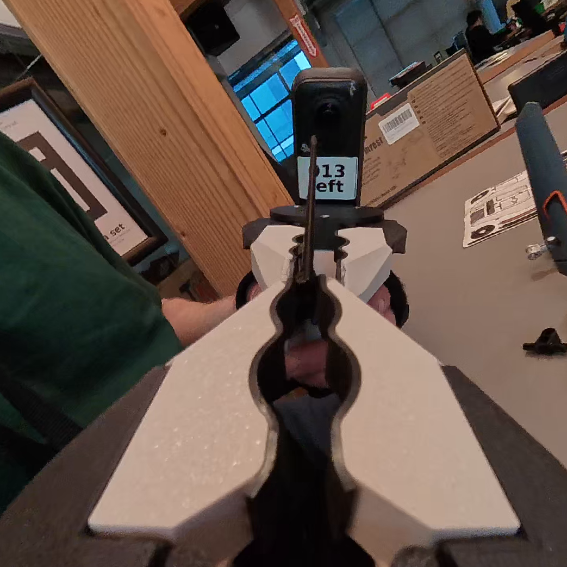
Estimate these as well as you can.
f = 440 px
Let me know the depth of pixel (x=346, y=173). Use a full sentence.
From the lens, pixel (x=346, y=173) is about 0.294 m away.

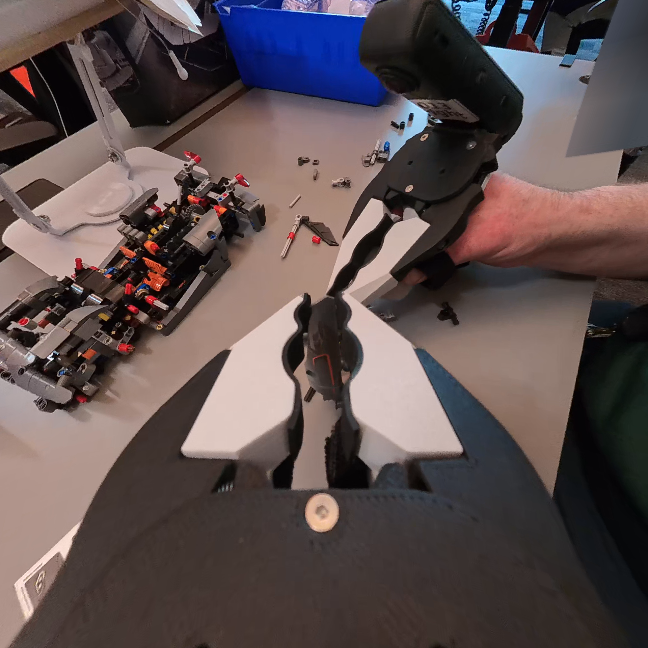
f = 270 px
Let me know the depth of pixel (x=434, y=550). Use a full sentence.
From the lens, pixel (x=434, y=550) is about 0.044 m away.

